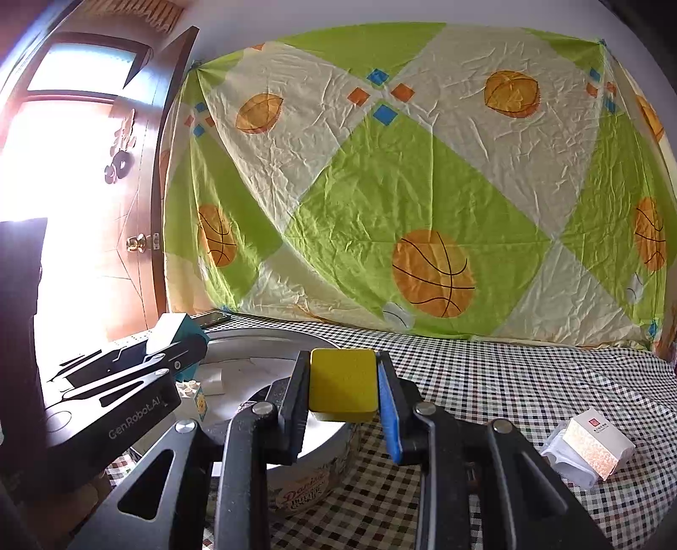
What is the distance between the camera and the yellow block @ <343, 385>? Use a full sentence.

From where the picture was taken, the yellow block @ <343, 385> is about 0.100 m away.

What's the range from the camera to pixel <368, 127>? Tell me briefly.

The z-distance from the camera to pixel <368, 127> is 0.428 m.

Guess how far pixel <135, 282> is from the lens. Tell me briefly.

By my estimate, pixel <135, 282> is 0.742 m from the camera.

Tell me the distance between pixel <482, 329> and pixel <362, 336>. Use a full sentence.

The actual distance between pixel <482, 329> and pixel <362, 336> is close to 0.236 m.

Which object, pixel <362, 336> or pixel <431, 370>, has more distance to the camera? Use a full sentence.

From the camera's viewpoint, the farther of pixel <362, 336> and pixel <431, 370> is pixel <362, 336>.

